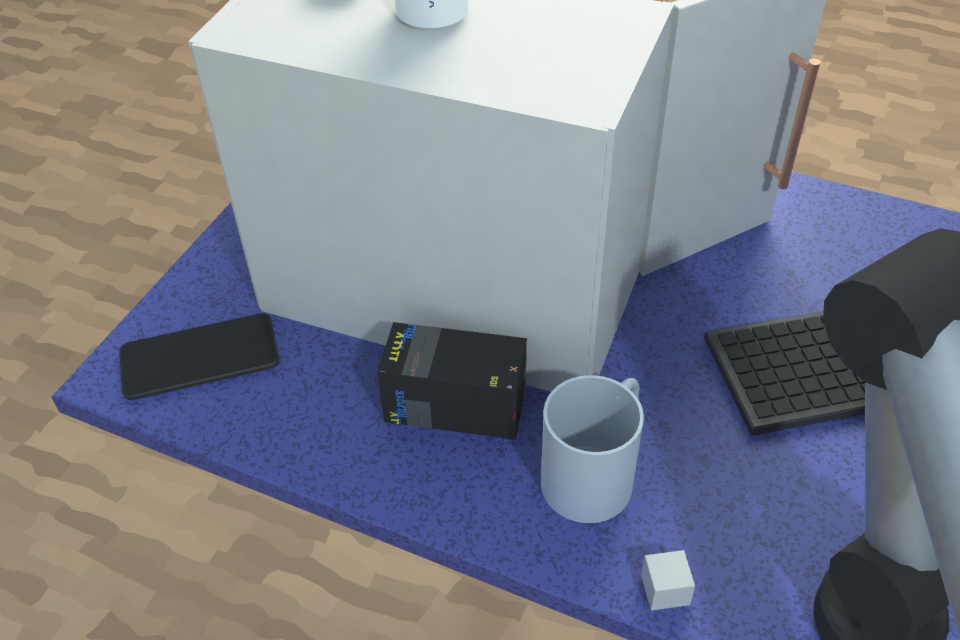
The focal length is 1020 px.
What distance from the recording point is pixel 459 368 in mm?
954

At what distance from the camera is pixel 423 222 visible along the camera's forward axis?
3.029ft

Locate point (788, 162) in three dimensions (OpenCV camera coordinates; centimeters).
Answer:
(32.6, -16.6, 107.4)

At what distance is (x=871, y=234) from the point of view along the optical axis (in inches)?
46.42

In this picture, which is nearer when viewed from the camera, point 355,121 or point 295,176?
point 355,121

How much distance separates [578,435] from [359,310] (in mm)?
263

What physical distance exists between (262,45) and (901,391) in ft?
1.896

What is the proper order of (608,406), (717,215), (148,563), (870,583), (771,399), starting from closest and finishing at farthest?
(870,583) → (608,406) → (771,399) → (717,215) → (148,563)

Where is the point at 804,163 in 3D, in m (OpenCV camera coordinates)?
(0.817, -0.394, 2.564)

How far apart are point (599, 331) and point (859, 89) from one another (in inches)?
83.50

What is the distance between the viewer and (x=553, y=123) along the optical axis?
791mm

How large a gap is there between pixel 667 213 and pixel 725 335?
0.143m

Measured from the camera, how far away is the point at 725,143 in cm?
105.4

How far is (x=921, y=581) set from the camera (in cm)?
74.6

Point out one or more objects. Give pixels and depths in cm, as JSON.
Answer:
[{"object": "phone", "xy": [197, 356], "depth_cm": 106.4}, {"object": "box", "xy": [453, 380], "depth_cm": 94.4}]

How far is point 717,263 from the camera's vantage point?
1.152 m

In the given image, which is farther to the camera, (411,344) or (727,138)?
(727,138)

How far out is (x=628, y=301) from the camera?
111.5cm
